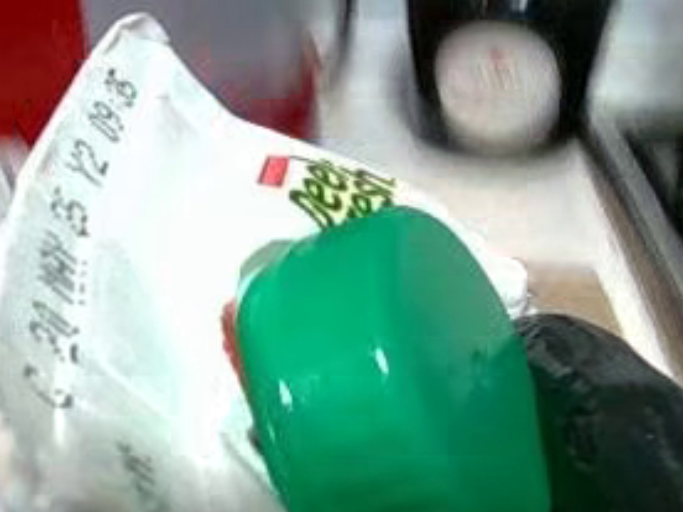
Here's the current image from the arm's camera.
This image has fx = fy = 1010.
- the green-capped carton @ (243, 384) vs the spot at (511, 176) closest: The green-capped carton @ (243, 384)
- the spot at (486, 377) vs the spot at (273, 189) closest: The spot at (486, 377)
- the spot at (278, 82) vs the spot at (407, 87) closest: The spot at (278, 82)
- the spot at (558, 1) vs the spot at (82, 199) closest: The spot at (82, 199)
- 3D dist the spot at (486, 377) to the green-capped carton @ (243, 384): 1.7 centimeters
